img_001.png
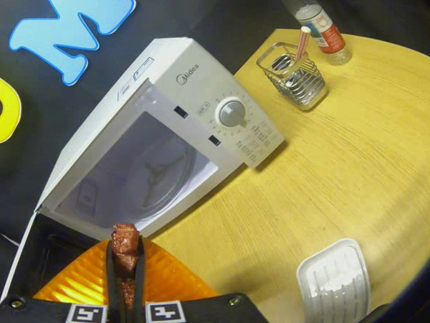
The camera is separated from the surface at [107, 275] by 90 mm.
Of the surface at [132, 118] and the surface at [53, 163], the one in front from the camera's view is the surface at [132, 118].
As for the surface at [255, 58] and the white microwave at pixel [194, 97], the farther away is the surface at [255, 58].
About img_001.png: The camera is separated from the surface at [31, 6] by 383 mm.
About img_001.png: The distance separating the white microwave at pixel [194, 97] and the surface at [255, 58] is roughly 444 mm.
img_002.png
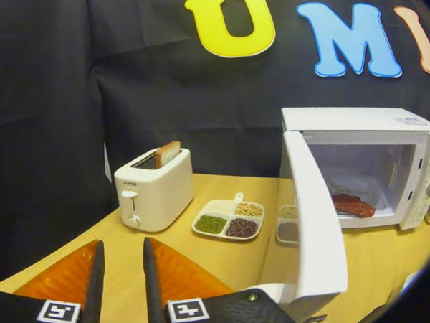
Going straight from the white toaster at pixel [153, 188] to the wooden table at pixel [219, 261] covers 216 mm.
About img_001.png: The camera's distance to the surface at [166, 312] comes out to 67 mm.
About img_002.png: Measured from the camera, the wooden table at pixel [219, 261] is 420 mm away.
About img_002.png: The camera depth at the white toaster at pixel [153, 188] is 461 mm.
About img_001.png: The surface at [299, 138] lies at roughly 382 mm from the camera.
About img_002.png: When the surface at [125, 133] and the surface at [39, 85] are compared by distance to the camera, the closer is the surface at [39, 85].
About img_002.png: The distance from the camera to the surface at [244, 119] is 814 mm.
